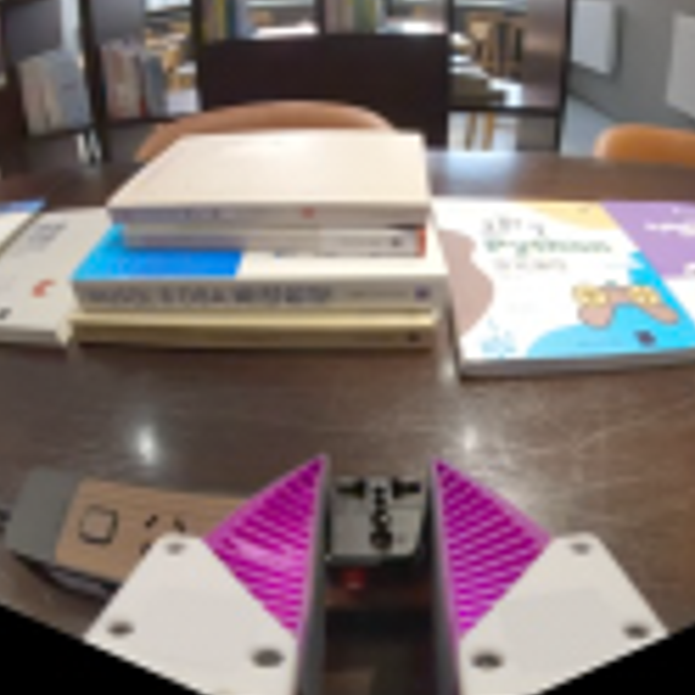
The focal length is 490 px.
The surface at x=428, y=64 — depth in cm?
~123 cm
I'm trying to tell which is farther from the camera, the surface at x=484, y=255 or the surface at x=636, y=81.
The surface at x=636, y=81
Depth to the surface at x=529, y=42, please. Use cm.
~151 cm
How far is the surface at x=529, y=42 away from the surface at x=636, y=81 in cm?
~273 cm
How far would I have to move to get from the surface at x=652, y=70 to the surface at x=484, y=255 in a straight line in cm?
~408 cm
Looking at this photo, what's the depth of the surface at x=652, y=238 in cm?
~42 cm
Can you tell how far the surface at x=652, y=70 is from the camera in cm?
~295 cm
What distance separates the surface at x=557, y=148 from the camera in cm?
~145 cm
